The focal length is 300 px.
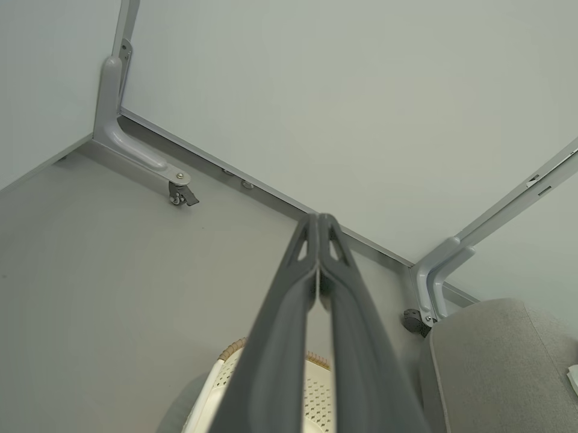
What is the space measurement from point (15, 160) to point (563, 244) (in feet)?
4.23

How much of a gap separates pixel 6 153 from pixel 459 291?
3.926 feet

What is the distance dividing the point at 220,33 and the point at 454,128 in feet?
1.80

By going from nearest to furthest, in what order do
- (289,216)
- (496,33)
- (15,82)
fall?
1. (15,82)
2. (496,33)
3. (289,216)

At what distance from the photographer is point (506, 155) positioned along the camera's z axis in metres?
0.66

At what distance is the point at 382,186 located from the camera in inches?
29.98

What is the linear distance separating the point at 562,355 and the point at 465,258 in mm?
422

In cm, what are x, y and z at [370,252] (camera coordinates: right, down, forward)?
(27.9, 12.1, 98.8)

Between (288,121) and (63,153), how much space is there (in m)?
0.45

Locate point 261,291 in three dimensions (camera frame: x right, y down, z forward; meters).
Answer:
(-0.061, 0.169, 0.677)

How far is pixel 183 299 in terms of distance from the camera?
1.910 feet

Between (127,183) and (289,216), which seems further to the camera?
(289,216)

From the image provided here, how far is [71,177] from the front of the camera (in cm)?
63.5

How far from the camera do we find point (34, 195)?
0.57 meters

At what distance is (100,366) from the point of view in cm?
45.7

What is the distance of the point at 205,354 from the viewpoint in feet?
1.76

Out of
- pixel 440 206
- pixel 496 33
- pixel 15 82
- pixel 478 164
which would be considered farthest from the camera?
pixel 440 206

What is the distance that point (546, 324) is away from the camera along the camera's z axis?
0.52 m

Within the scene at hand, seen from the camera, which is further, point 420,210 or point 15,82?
point 420,210

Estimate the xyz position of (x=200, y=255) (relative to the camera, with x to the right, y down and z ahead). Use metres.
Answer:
(-0.192, 0.085, 0.666)

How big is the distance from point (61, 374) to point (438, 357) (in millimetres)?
684

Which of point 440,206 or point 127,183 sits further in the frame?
point 440,206

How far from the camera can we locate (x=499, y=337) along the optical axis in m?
0.53
